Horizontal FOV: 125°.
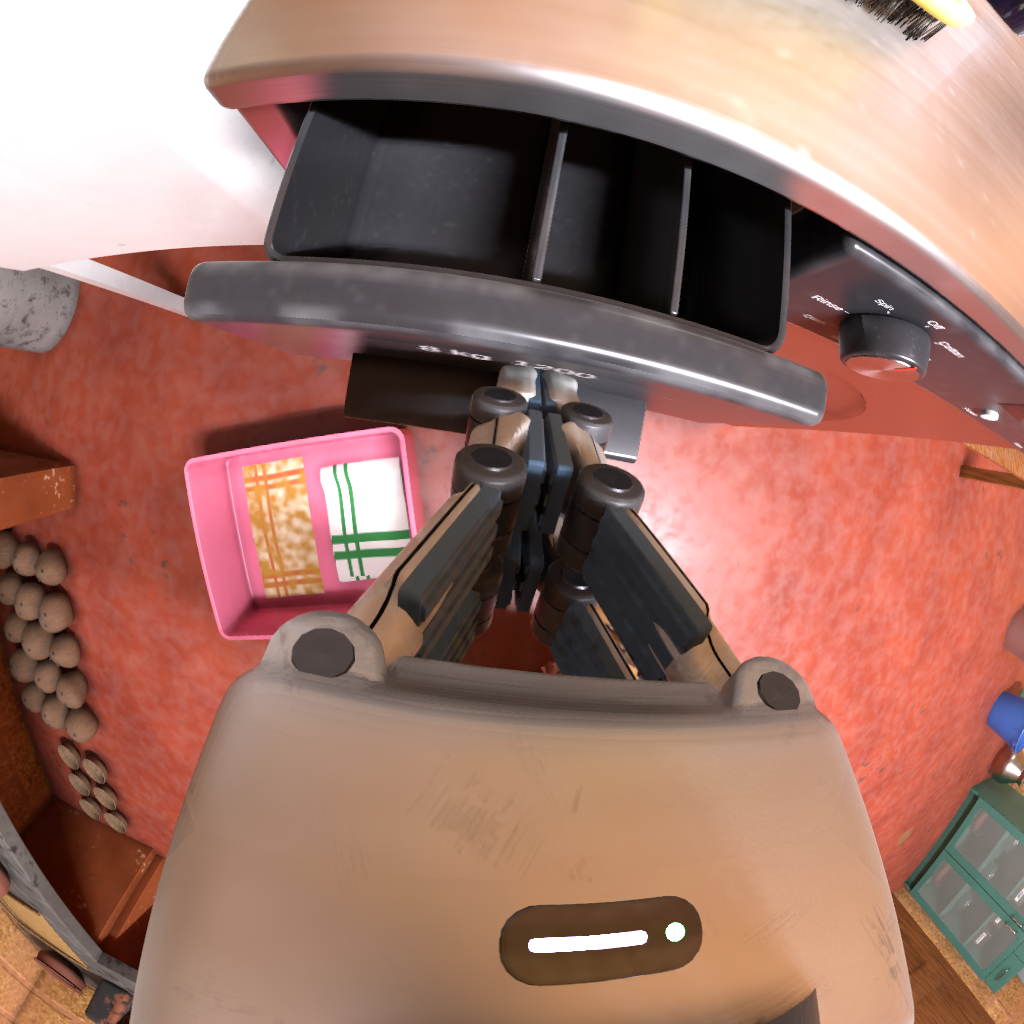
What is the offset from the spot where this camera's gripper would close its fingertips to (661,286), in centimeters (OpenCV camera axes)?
(4.6, -5.8, -0.8)

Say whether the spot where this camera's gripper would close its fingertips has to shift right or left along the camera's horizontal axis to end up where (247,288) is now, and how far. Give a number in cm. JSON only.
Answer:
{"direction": "left", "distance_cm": 8.1}

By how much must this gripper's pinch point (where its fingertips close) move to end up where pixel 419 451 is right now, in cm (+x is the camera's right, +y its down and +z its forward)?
(-19.2, -10.5, 78.4)

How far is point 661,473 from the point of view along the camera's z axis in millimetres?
977

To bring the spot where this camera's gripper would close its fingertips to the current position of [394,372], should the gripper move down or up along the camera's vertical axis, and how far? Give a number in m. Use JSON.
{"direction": "up", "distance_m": 0.037}

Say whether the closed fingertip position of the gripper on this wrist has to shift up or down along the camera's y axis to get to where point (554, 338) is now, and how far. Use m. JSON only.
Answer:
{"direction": "up", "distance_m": 0.029}

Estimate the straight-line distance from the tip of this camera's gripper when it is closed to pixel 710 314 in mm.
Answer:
117

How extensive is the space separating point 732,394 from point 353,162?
181mm

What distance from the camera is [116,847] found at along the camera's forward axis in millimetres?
1012

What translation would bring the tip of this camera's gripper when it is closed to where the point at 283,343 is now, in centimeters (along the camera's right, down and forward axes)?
(-9.3, -4.8, 1.1)

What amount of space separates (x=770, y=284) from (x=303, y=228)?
16.9 centimetres

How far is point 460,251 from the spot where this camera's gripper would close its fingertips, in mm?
112

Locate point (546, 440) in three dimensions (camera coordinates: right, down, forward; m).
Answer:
(0.008, -0.017, 0.112)

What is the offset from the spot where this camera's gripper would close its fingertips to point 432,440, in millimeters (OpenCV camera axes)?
(-165, -126, 782)

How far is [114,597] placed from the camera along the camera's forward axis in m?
0.931

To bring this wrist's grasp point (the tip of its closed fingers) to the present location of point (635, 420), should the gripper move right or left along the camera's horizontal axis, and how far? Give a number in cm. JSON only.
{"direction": "right", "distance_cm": 4.6}

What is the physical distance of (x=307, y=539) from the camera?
0.941 metres

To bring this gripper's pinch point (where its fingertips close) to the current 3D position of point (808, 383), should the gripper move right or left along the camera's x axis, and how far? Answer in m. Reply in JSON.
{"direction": "right", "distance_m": 0.091}

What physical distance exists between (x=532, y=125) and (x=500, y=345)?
0.519 feet

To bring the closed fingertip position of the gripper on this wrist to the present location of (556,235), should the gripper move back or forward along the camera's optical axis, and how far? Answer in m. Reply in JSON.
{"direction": "forward", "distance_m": 0.043}
